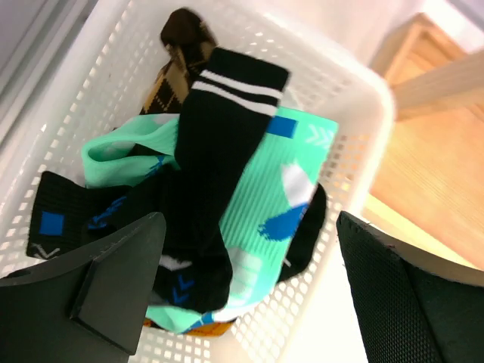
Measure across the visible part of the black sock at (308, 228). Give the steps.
True span ≈ 8.7 cm
Endpoints: (291, 277), (323, 189)
Span in pixels = √((323 - 291)² + (277 - 189)²) = 94 px
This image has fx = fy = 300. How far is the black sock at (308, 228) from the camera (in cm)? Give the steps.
Distance from the camera = focal length × true span / span in pixels = 300 × 8.7 / 94 = 27.8 cm
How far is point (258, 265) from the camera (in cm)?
26.2
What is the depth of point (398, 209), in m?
0.40
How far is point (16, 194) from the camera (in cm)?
21.3
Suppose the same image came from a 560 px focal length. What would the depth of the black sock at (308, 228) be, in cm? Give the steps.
Distance from the camera = focal length × true span / span in pixels = 560 × 8.7 / 94 = 51.8 cm
